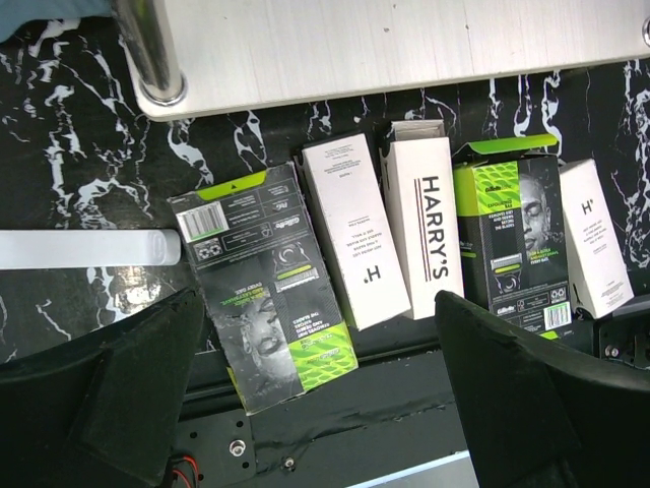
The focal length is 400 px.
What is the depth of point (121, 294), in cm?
32.9
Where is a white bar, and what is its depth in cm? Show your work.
Pixel: (25, 249)
Endpoints: (90, 230), (90, 266)
Size in the image = 266 - 230 = 36 px
True size ~ 2.8 cm
Distance = focal length * true size / size in the image = 400 * 2.8 / 36 = 31.1 cm
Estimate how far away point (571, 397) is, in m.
0.070
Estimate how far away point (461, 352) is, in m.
0.123
